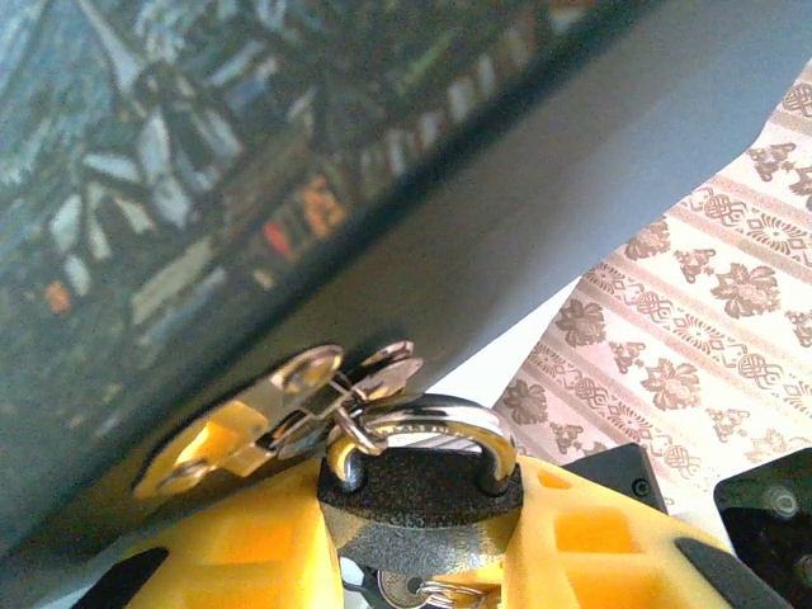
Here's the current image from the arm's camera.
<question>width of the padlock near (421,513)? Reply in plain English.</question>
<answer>Side to side, the width of the padlock near (421,513) is about 0.032 meters.</answer>
